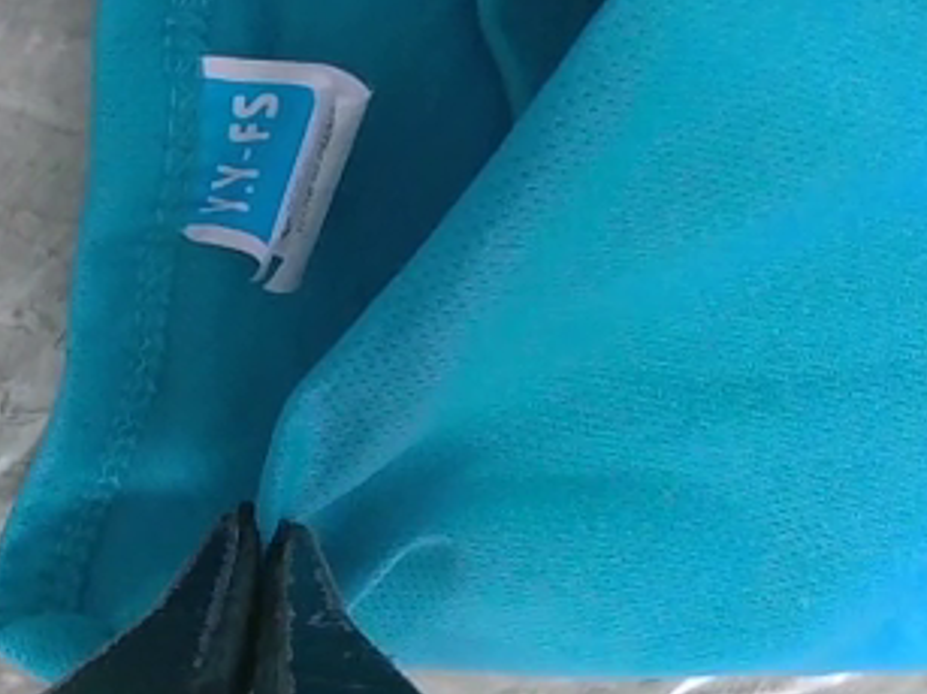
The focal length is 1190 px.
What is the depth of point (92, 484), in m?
0.159
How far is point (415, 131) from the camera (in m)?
0.143
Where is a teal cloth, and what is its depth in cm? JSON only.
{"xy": [786, 300], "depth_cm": 15.5}
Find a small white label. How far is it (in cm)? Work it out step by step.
Location: (276, 119)
Opposite edges: (264, 284), (288, 65)
Size in pixels = √((288 − 264)² + (284 − 65)²) = 220 px
True size ≈ 2.8 cm
Depth = focal length × true size ÷ size in pixels = 1190 × 2.8 ÷ 220 = 15.1 cm
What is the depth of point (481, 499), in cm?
16.5
